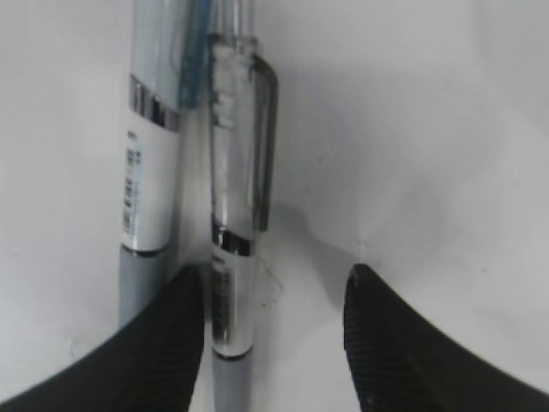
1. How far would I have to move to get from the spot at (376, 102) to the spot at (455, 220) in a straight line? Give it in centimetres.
Somewhere around 4.2cm.
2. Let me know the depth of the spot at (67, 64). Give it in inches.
3.8in or so.
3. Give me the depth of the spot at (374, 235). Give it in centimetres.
Looks like 11.9cm.
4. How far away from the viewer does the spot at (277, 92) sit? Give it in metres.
Approximately 0.099m.
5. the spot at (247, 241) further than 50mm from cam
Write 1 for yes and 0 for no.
1
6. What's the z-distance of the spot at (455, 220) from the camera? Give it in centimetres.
The camera is 11.9cm from the spot at (455, 220).
